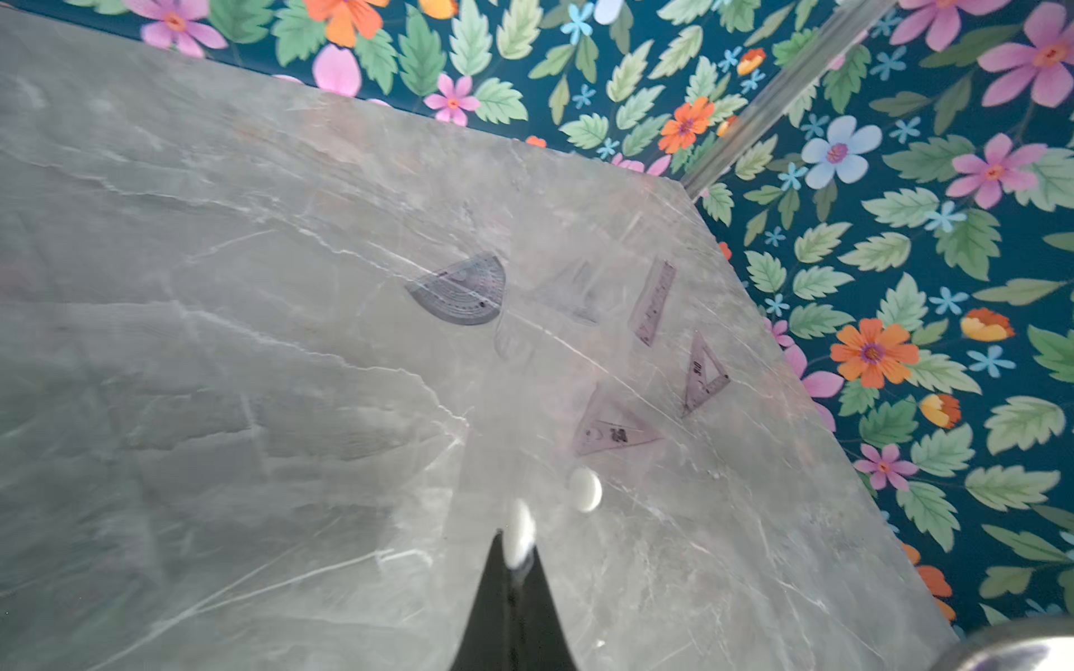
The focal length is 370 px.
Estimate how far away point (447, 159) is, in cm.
39.6
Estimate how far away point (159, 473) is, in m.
0.18
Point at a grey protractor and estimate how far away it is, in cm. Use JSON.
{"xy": [460, 292], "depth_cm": 32.0}
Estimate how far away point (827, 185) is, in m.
0.54
